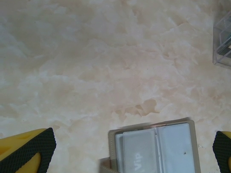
(1) how far to the pale card at (136, 154) from gripper tips in each direction
A rough figure will do. Reply in plain English.
Solution: Move the gripper 4 millimetres to the right, 152 millimetres down and 113 millimetres forward.
